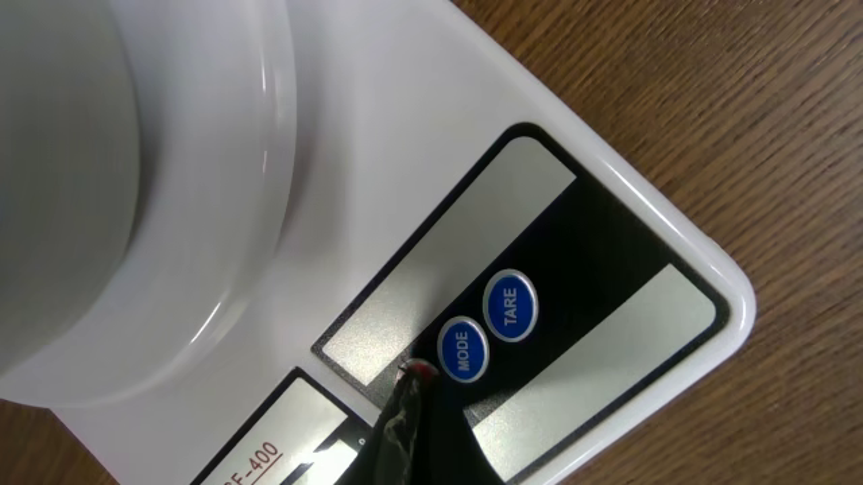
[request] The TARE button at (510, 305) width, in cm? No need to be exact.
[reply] ~1 cm
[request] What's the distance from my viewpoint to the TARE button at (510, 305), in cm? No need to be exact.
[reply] ~9 cm
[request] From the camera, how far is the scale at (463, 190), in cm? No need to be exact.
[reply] ~8 cm
